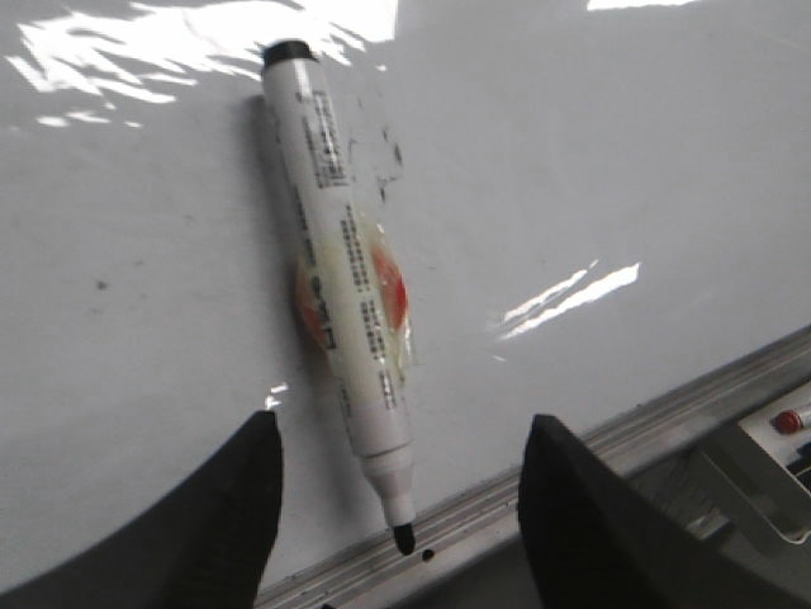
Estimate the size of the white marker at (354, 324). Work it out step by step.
Real span ~ 13.2 cm
Edge pixels: (286, 42), (410, 551)
Apparent span = sqrt((410 - 286)**2 + (551 - 42)**2) = 524 px
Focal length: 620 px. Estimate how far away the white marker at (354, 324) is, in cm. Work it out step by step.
Distance from the camera = focal length * real span / apparent span = 620 * 13.2 / 524 = 15.6 cm
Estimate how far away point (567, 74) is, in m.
0.223
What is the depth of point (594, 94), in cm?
22.7
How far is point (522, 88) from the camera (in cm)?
21.4
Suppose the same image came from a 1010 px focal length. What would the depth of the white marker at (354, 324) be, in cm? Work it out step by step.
Distance from the camera = focal length * real span / apparent span = 1010 * 13.2 / 524 = 25.4 cm
